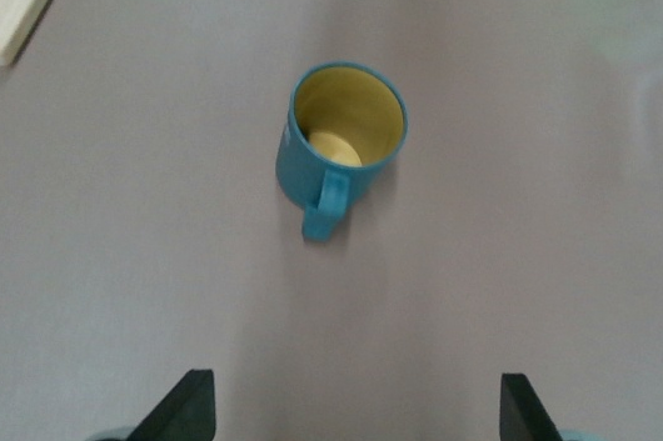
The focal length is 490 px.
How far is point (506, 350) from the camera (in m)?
0.396
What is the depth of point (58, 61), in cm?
35.8
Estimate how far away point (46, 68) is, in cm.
35.4
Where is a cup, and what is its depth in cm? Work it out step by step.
Pixel: (344, 131)
Edge pixels: (285, 194), (381, 77)
Apparent size = √((381 - 285)² + (194 - 77)²) = 151 px
Physical size ≈ 11.4 cm
Distance from the camera = focal length · physical size / apparent size = 490 · 11.4 / 151 = 37.0 cm
